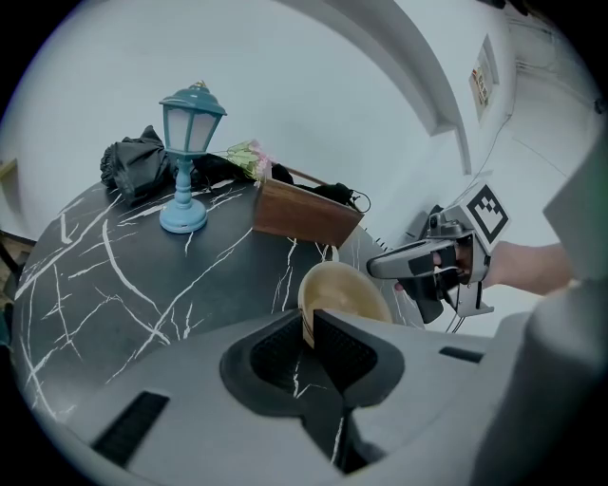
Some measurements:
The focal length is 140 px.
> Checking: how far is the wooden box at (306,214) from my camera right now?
0.25 m
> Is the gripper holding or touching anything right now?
The gripper's jaws are at the rim of a beige cup-like container, and seem to be touching or gripping it.
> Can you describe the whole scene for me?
A fisheye view looks over a dark tabletop with white marble-like veins, set against a pale wall. On it are a blue lantern-style lamp, a crumpled black bag-like item, a brown wooden box with dark items in it, and a beige cup-like container near the gripper. On the right, a person's arm reaches in beside a handheld device with a black-and-white square marker.
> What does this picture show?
It shows a wide-angle view from a gripper reaching toward a beige cup-like container on a dark marbled table, with a blue lantern-style lamp and a wooden box behind it.
